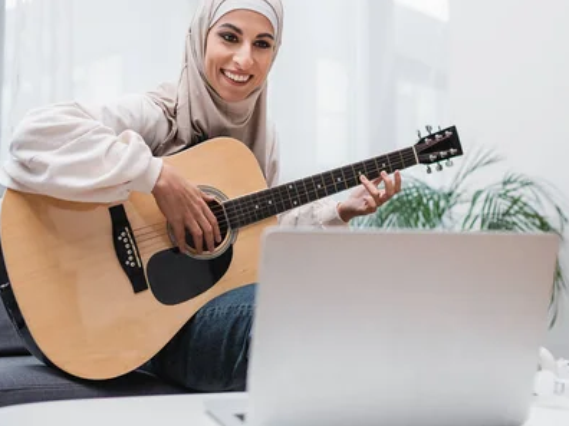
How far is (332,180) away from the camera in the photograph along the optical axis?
160 centimetres

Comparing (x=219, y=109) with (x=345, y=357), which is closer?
(x=345, y=357)

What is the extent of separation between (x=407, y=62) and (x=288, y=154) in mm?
651

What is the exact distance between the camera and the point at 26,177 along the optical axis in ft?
4.54

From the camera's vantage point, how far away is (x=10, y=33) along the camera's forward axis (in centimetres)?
218

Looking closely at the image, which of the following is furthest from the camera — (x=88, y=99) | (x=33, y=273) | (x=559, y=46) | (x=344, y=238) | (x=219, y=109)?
(x=559, y=46)

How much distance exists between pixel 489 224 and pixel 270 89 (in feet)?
3.01

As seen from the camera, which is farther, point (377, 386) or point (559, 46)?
point (559, 46)

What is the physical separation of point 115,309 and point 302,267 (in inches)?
31.2

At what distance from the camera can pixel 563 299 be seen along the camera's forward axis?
2.75 metres

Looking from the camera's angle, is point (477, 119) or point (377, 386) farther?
point (477, 119)

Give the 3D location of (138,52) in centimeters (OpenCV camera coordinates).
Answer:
(-43, -48, 253)

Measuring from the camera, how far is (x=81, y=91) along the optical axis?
2.35 meters

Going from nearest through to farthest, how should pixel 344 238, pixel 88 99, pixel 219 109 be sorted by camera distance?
pixel 344 238, pixel 219 109, pixel 88 99

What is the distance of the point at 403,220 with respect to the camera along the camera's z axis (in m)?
2.80

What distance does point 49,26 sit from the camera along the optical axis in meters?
2.24

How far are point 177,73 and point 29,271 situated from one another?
4.52ft

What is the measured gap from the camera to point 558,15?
9.25 feet

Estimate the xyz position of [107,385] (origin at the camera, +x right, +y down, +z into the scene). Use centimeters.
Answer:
(-29, 28, 141)

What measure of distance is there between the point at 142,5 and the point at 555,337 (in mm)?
1675

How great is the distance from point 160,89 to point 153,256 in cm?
47

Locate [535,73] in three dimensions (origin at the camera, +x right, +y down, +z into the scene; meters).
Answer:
(0.85, -0.47, 2.86)

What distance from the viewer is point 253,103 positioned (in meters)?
1.76
